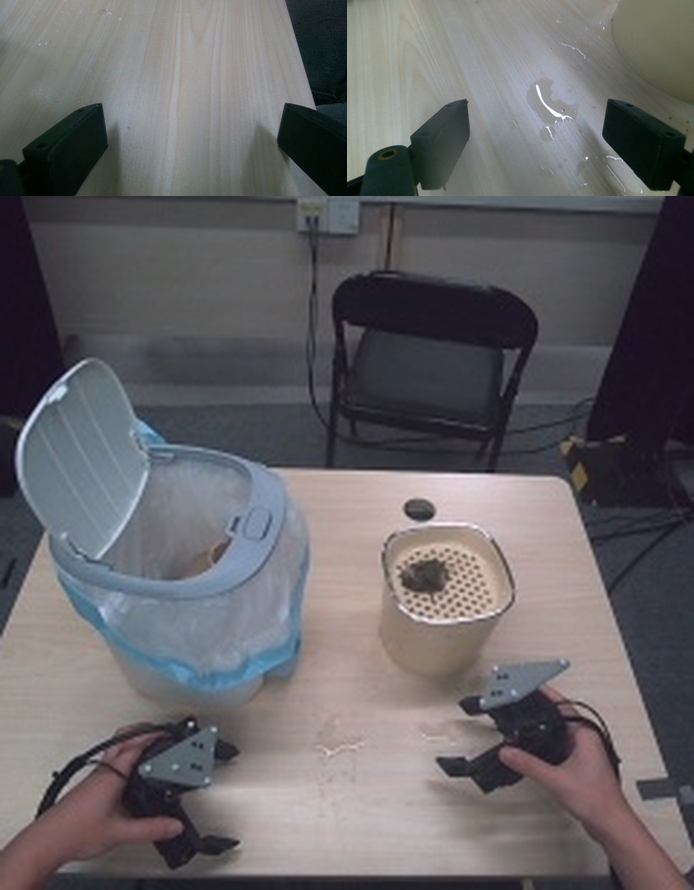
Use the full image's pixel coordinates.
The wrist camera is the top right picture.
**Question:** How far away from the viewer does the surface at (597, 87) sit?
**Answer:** around 13.2cm

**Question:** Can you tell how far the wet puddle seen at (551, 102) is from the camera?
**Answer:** around 12.9cm

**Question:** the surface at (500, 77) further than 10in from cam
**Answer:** no

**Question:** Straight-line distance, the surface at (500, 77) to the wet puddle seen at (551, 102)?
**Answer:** around 4.6cm

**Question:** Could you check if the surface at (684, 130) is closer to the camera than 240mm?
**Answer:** yes

